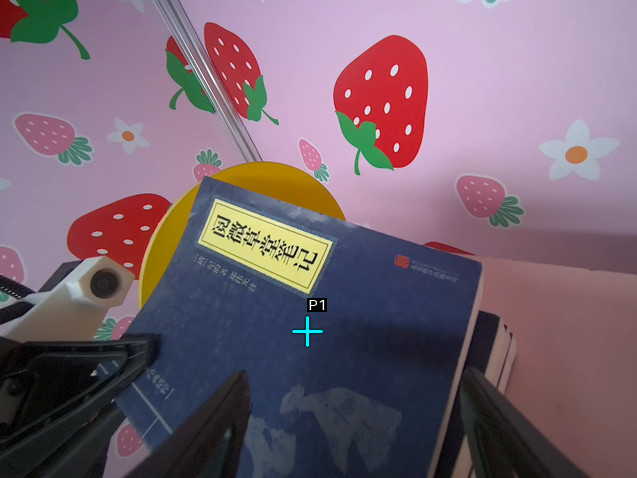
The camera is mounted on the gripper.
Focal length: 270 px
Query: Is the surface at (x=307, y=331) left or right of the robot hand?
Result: left
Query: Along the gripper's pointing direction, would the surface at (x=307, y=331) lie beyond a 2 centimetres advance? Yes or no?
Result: yes
